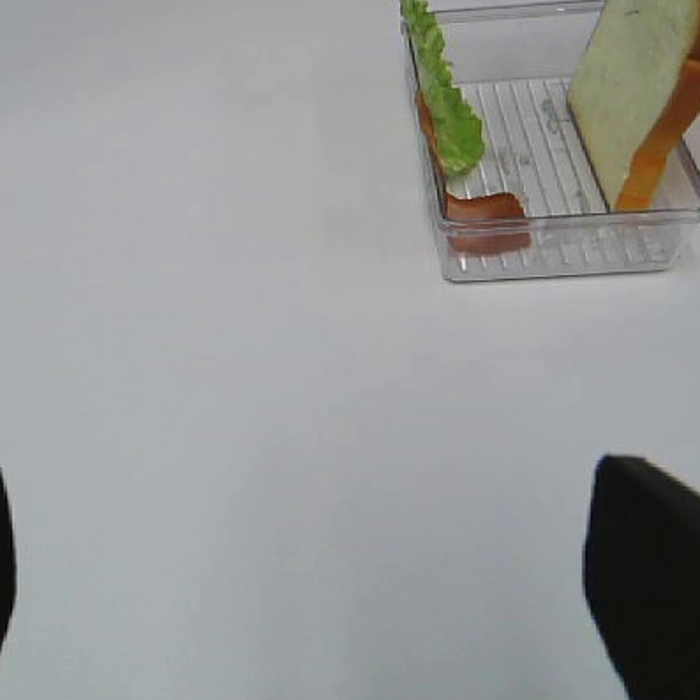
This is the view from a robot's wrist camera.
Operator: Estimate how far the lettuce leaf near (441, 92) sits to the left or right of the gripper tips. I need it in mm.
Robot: 86mm right
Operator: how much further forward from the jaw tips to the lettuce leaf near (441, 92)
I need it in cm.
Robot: 38.9cm
